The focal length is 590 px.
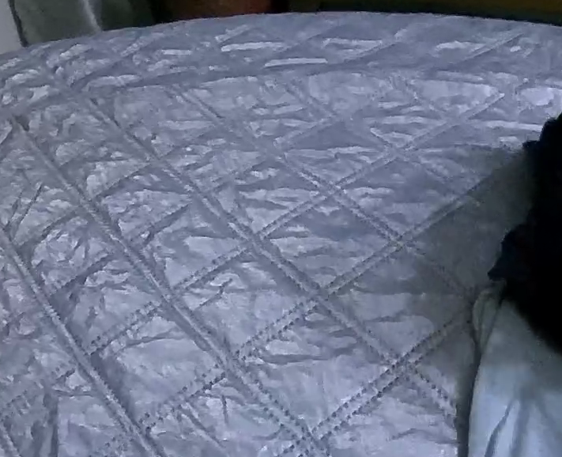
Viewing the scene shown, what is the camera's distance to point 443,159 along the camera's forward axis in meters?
0.28

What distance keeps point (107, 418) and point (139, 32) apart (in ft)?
1.08

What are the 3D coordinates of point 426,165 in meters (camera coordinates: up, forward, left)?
(0.032, 0.282, -0.070)

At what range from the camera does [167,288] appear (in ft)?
0.80

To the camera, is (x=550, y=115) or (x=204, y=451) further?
(x=550, y=115)

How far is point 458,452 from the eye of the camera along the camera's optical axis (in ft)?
0.58

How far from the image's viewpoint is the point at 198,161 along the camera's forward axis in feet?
1.00

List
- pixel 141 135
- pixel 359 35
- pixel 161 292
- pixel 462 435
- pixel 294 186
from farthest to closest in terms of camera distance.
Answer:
pixel 359 35 > pixel 141 135 > pixel 294 186 > pixel 161 292 > pixel 462 435

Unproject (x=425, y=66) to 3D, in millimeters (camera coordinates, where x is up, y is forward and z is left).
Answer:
(105, 351, -87)

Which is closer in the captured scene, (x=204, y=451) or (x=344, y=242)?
(x=204, y=451)

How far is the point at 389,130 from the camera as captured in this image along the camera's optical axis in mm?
306

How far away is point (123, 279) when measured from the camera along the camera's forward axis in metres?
0.25

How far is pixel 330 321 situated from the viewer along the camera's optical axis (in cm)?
22.2

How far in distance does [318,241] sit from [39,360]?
0.423ft

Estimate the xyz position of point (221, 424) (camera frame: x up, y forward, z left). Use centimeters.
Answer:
(-6.7, 19.5, 2.1)

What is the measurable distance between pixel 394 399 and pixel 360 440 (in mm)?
20

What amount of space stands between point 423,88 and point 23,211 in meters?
0.23

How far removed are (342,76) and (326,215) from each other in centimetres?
12.3

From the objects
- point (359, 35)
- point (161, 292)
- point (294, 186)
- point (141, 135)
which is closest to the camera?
point (161, 292)

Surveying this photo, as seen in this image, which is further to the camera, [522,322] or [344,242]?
[344,242]

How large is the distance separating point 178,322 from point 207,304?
1.4cm

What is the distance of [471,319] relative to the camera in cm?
21.4

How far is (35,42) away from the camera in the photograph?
0.94 metres
